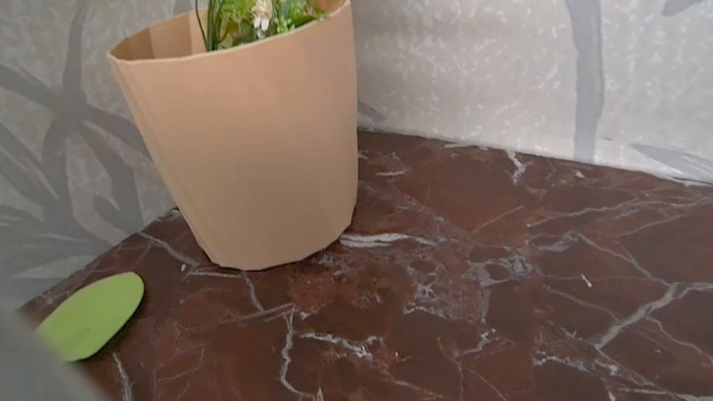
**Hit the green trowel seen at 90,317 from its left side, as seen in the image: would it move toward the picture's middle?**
Yes.

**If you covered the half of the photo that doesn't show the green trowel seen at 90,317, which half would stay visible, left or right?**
Left.

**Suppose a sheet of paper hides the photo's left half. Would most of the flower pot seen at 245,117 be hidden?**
Yes.

